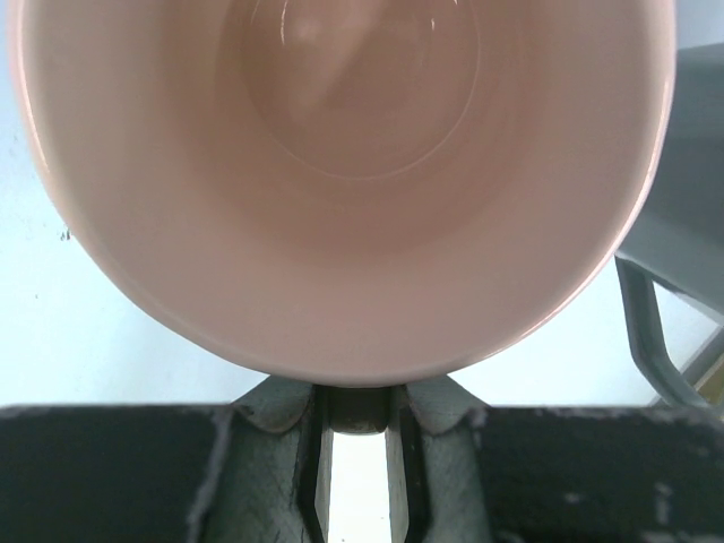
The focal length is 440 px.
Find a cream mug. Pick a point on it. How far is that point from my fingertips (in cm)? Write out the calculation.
Where the fingertips would meet: pixel (360, 327), depth: about 14.9 cm
Cream mug: pixel (351, 192), depth: about 13.2 cm
Ahead = object depth - fingertip depth = 13.2 - 14.9 = -1.7 cm
Right of the fingertips: about -0.3 cm
Down from the fingertips: about -4.2 cm
Straight-line distance = sqrt(ahead^2 + right^2 + down^2) = sqrt((-1.7)^2 + (-0.3)^2 + (-4.2)^2) = 4.5 cm
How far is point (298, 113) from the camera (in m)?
0.14
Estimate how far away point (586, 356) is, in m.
0.25
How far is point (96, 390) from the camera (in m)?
0.22
